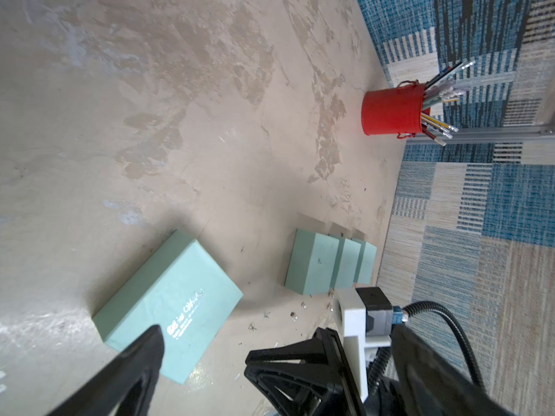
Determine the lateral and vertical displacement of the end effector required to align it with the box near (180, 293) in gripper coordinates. 81 millimetres left / 62 millimetres down.
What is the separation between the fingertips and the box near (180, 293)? About 129 millimetres.
